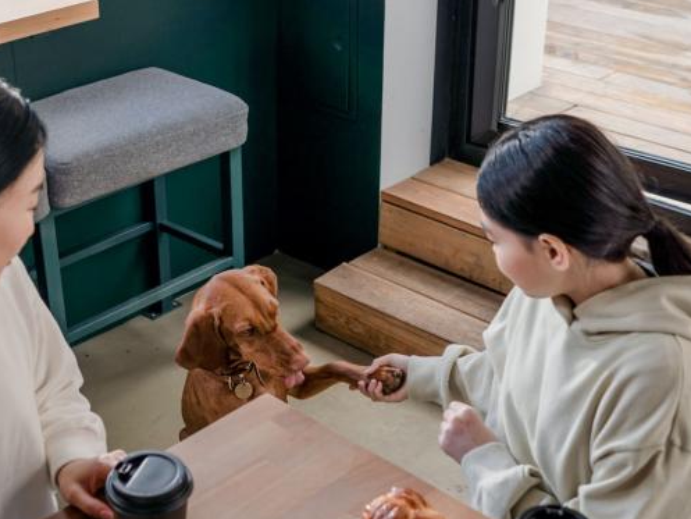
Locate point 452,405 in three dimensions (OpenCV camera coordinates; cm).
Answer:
(15, 20, 166)

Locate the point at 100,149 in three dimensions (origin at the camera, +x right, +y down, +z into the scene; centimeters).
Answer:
(-57, -25, 271)

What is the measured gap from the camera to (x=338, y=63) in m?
3.47

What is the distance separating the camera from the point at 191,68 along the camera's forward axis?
343cm

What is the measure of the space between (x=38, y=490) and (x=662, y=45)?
356 cm

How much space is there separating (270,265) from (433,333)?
853 millimetres

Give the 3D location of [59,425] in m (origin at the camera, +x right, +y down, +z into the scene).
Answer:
(-0.38, 0.22, 1.54)

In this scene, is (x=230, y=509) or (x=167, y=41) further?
(x=167, y=41)

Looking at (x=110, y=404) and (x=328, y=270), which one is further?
(x=328, y=270)

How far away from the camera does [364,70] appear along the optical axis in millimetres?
3412

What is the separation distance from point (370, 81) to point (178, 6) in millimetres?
584

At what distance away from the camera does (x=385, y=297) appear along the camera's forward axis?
3.29 meters

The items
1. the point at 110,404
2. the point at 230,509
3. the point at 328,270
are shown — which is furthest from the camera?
the point at 328,270

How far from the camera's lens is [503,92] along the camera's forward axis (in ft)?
12.0

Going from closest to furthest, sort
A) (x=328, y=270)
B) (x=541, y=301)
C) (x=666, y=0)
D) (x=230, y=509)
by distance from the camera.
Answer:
1. (x=230, y=509)
2. (x=541, y=301)
3. (x=328, y=270)
4. (x=666, y=0)

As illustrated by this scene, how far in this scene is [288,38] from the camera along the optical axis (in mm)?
3582

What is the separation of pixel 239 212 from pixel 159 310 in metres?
0.46

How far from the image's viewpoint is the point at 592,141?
4.74 ft

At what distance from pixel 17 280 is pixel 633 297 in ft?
2.55

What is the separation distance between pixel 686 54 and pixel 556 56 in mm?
461

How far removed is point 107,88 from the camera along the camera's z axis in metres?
3.10

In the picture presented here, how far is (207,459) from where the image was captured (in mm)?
1475

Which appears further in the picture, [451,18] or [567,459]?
[451,18]
